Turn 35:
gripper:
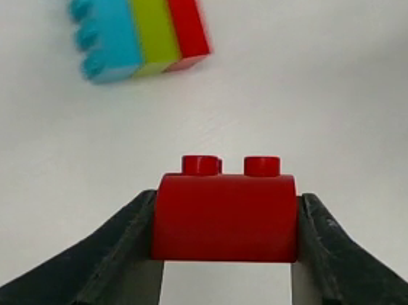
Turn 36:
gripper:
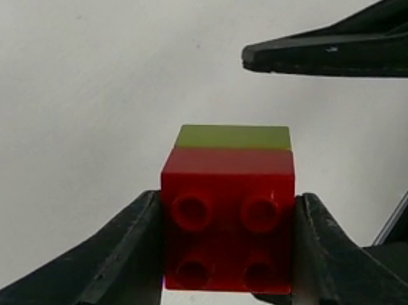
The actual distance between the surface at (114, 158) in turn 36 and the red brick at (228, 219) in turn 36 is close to 24.0 centimeters.
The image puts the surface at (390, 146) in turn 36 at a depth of 56.3 centimeters.
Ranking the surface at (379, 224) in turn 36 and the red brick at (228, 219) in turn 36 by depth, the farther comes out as the surface at (379, 224) in turn 36.
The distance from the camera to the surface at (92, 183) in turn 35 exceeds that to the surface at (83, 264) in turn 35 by 20.4 centimeters.
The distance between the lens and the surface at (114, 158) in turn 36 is 36.5 centimeters.
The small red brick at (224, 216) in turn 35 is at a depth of 13.1 centimeters.
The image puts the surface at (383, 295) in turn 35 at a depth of 8.1 centimeters.
